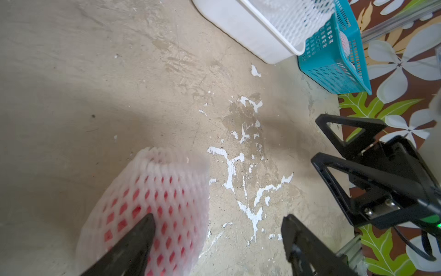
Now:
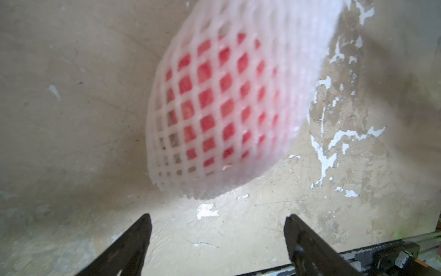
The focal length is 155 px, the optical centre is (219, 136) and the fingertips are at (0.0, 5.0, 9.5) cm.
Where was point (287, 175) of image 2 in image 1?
[224, 243]
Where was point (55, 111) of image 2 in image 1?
out of view
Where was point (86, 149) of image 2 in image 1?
out of view
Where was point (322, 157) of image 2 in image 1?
[251, 214]
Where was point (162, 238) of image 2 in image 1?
out of view
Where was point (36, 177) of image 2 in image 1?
out of view
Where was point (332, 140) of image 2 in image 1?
[256, 198]
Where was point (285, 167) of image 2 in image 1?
[221, 237]
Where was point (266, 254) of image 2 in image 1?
out of view
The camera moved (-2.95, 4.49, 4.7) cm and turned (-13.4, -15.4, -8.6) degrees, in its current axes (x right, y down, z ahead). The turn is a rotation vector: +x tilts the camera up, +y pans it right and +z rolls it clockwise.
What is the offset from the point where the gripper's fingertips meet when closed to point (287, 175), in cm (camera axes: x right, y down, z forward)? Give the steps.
Same point in image 1: (224, 243)
Lens distortion: small
Without the rotation = (224, 243) rotated by (13.4, 15.4, 8.6) degrees = (251, 201)
Disparity in x = 251 − 287 = -36 px
Pixels from centre = 251 − 219 = 32 px
Depth = (focal length × move right − pixels from centre × move ahead) / disparity = (155 × (-2.95) − 32 × 4.7) / (-36) = (-457.25 − 150.4) / (-36) = -607.65 / (-36) = 16.9 cm
Right of the camera ≈ 7.5 cm
Down from the camera ≈ 4.0 cm
From the fingertips = (right, down, depth) − fingertips = (7.5, 4.0, 16.9) − (0.0, 5.0, 9.5) = (7.5, -1.0, 7.4) cm
Between the fingers? no
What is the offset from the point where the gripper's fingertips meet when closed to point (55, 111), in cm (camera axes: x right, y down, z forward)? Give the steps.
Same point in image 1: out of view, so can't triangulate
Depth by eye ≈ 9.4 cm
Right of the camera = (x − centre x) × depth / focal length = (55 − 219) × 9.4 / 155 = -9.9 cm
Down from the camera = (y − centre y) × depth / focal length = (111 − 136) × 9.4 / 155 = -1.5 cm
From the fingertips = (right, down, depth) − fingertips = (-9.9, -1.5, 9.4) − (0.0, 5.0, 9.5) = (-9.9, -6.5, -0.1) cm
Between the fingers? no
